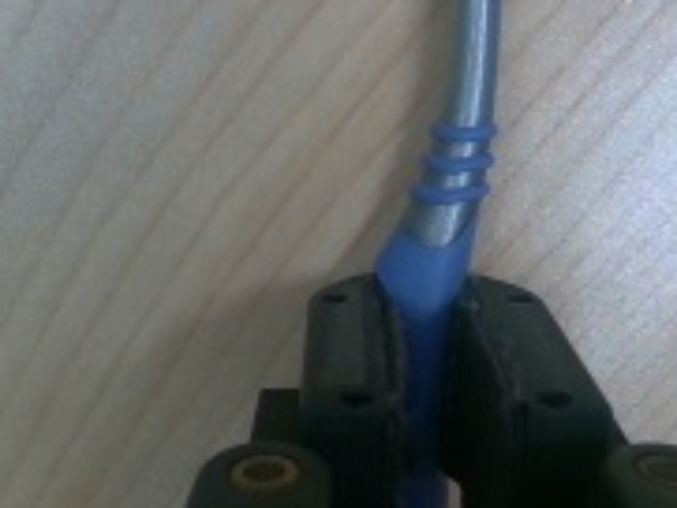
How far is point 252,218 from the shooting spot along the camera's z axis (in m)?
0.10

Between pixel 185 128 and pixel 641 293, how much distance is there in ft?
0.20

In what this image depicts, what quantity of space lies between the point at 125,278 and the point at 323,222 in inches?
1.07

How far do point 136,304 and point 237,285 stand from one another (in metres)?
0.01

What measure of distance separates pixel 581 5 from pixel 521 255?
0.101 feet

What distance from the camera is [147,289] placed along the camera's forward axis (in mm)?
107

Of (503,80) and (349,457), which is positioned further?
(503,80)

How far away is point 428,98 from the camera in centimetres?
10.2

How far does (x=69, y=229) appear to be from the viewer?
107 mm

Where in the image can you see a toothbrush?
(446, 211)

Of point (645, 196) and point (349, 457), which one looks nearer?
point (349, 457)

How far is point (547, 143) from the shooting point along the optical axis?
4.02 inches

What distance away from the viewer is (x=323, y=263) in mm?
106

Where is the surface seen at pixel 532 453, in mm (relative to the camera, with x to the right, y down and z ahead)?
(17, 18, 72)

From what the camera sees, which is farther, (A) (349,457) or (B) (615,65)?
(B) (615,65)

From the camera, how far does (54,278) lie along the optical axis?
0.353 feet

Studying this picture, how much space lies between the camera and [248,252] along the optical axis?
0.348ft

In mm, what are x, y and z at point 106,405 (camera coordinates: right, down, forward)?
(-32, 21, 110)
